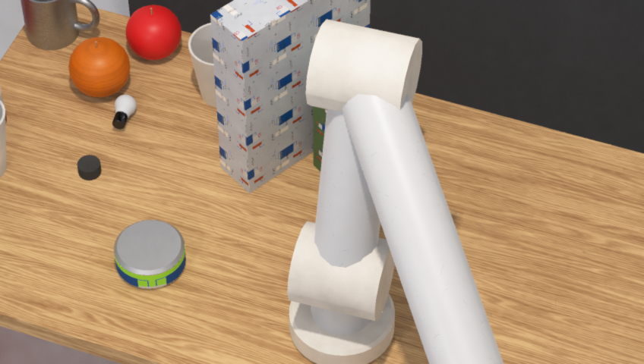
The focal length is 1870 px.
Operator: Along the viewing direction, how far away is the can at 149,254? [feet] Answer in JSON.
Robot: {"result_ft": 7.3}
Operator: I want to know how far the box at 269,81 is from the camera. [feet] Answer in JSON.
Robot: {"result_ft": 7.3}
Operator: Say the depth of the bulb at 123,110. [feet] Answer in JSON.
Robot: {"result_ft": 7.8}
